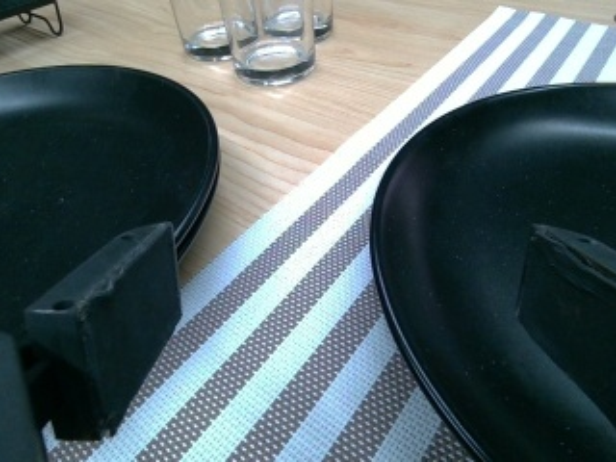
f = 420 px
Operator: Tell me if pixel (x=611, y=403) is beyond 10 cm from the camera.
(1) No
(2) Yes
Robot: 1
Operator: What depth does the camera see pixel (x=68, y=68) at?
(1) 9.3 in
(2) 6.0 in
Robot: 1
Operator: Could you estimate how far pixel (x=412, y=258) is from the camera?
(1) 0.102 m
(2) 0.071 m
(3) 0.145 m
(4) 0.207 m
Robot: 3
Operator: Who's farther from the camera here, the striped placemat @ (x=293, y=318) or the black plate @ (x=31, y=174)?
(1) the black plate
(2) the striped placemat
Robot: 1
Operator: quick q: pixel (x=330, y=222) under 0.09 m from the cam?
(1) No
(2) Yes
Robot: 1
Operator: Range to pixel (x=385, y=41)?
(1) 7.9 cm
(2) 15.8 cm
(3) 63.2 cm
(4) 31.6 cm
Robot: 4
